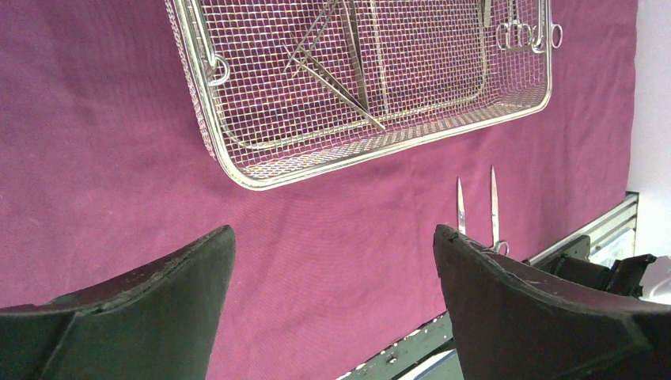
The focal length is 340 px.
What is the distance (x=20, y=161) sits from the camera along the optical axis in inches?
7.73

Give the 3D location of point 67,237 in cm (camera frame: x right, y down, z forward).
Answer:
(-17.0, 2.9, 21.3)

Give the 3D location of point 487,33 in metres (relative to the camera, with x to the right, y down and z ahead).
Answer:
(0.172, -0.181, 0.387)

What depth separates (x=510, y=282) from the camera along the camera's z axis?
0.276 feet

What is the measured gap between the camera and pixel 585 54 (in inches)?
19.81

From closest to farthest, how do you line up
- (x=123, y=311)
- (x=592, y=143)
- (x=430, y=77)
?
(x=123, y=311), (x=430, y=77), (x=592, y=143)

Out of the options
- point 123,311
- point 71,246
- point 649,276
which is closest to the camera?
point 123,311

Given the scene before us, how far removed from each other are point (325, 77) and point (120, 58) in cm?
14.8

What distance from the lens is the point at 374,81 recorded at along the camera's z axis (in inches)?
12.40

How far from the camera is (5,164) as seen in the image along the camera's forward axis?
0.19 metres

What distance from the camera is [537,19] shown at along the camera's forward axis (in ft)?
1.11

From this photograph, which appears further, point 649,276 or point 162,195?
point 649,276

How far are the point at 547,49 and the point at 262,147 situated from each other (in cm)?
30.4

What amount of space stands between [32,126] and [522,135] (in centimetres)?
49.5

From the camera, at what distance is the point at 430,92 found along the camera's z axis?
1.160 ft

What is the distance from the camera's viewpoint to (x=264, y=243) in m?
0.28

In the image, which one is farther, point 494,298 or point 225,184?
point 225,184

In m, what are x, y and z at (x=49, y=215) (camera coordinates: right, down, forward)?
(-0.177, 0.015, 0.207)

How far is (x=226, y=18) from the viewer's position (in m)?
0.24

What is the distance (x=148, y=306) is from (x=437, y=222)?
344mm

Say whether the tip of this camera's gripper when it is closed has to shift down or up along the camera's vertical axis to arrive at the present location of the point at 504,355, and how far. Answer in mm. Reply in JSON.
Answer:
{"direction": "down", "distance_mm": 24}

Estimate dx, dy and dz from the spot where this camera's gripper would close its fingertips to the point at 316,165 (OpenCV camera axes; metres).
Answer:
(-0.012, -0.035, 0.076)

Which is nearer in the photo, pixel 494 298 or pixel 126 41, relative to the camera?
pixel 494 298

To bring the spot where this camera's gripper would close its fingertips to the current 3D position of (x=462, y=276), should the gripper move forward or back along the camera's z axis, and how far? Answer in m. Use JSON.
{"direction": "back", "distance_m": 0.034}

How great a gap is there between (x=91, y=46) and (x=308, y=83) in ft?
0.48

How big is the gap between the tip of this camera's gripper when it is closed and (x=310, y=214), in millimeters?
154

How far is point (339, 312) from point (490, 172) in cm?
25.4
